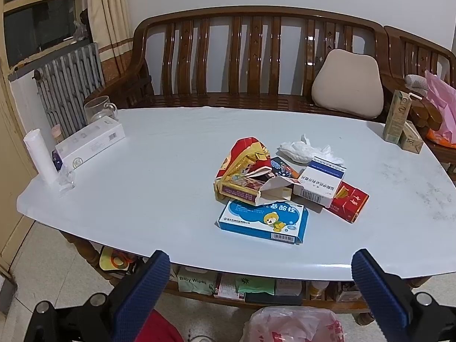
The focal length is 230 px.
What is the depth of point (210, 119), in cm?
58.2
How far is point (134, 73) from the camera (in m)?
1.160
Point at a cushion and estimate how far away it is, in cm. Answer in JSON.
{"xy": [347, 84], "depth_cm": 111.4}
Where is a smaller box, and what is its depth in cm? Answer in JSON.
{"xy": [318, 183], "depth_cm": 33.4}
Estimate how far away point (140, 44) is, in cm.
115.3
